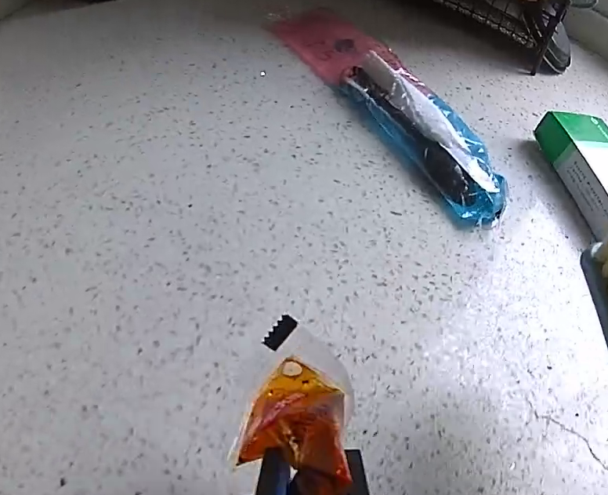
Q: ok so the point at column 334, row 279 and the point at column 592, row 225, which one is further away from the camera in this shot
[A] the point at column 592, row 225
[B] the point at column 334, row 279
A: A
Q: I'd like to know which is nearer the camera: the point at column 74, row 349 or the point at column 222, row 190.
[A] the point at column 222, row 190
[B] the point at column 74, row 349
A: B
Q: Say whether the point at column 566, row 284 is located less than 51 cm from the camera that shot this.
[A] No
[B] Yes
A: B
Q: I want to know how far the point at column 17, row 302 is from the camera.
[A] 18 cm
[B] 9 cm
[C] 38 cm
[D] 4 cm
A: A
Q: Please determine how far apart the point at column 222, row 190 and the point at column 594, row 214 are.
[A] 12 cm
[B] 4 cm
[C] 7 cm
[D] 20 cm
A: D
Q: I want to know how far the point at column 594, row 214 is from the camera.
[A] 24 cm
[B] 43 cm
A: A
Q: Give an estimate of the distance between the point at column 592, row 225 and the point at column 17, row 302.
[A] 30 cm
[B] 62 cm
[C] 130 cm
[D] 14 cm
A: A
